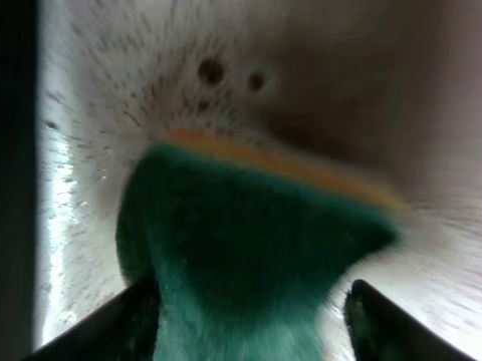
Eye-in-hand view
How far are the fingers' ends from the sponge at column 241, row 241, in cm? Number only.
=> 1.9
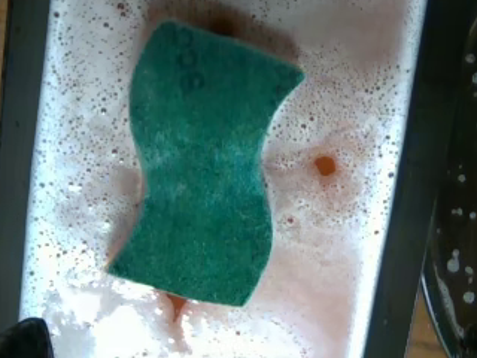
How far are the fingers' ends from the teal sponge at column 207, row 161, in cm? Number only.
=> 12.5
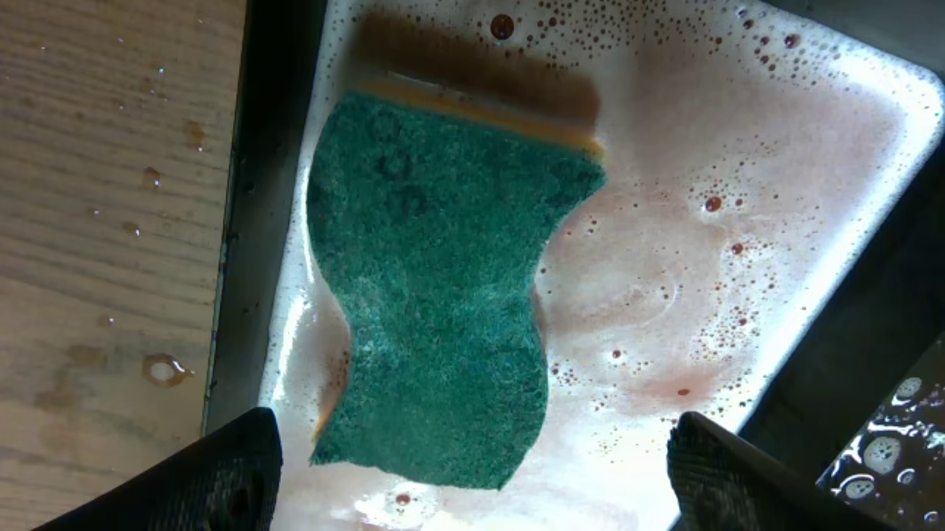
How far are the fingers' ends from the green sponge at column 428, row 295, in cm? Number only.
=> 4.9
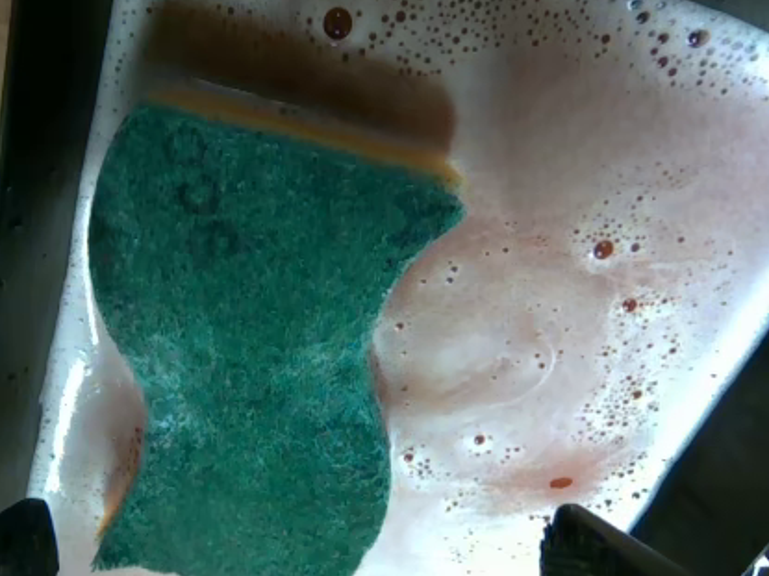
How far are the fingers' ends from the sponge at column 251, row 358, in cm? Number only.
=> 4.5
